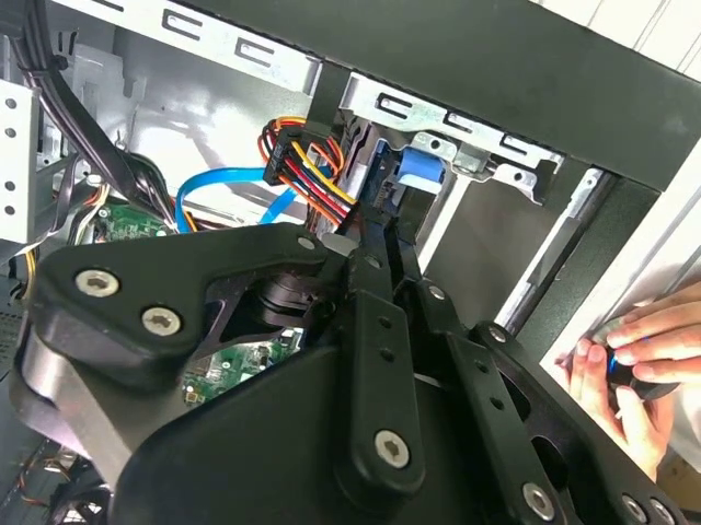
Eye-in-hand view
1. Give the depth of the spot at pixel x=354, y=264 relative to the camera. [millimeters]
115 millimeters.
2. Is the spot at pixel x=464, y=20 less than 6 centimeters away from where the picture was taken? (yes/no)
No.
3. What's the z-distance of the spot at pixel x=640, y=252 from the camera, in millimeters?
373 millimeters.
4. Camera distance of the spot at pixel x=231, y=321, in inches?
4.2 inches.
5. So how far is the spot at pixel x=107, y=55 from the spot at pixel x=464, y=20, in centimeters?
19.3 centimeters.
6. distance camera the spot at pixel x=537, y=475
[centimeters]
7.0 centimeters.
